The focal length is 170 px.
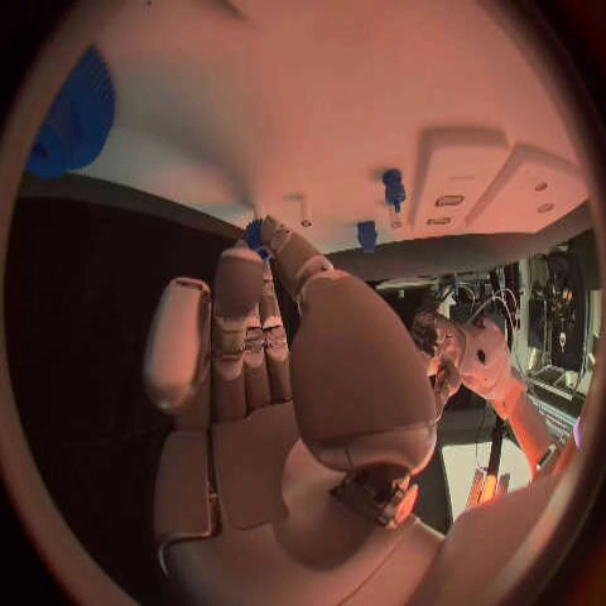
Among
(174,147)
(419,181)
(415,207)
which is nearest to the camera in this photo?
(174,147)

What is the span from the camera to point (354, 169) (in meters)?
0.091

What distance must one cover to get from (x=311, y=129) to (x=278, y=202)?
0.066 m

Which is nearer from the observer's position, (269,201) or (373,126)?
(373,126)

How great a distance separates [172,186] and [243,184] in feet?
0.164

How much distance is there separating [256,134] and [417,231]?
0.608 feet

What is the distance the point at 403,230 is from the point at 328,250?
11.1cm

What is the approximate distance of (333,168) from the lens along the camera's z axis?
0.091 m

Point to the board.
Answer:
[379, 89]

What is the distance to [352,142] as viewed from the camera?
70 mm

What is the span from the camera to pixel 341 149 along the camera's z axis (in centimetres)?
7.6

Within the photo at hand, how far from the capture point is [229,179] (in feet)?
0.306

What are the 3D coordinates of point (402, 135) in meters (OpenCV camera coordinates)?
(0.053, -0.068, 0.060)

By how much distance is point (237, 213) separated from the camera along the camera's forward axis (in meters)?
0.136

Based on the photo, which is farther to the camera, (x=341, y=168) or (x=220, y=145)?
(x=341, y=168)

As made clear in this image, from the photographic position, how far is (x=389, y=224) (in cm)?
15.9

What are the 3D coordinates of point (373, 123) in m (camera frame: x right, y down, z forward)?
(0.035, -0.067, 0.057)

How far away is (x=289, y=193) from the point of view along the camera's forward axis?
11.6cm
